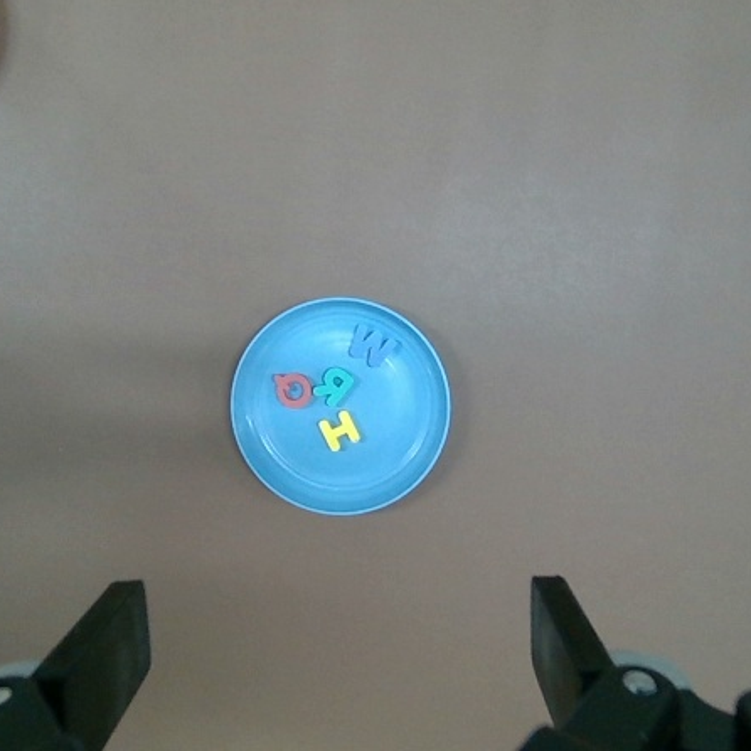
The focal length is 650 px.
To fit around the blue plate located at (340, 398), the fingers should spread 19.8 cm.
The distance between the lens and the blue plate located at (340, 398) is 60.2 cm.
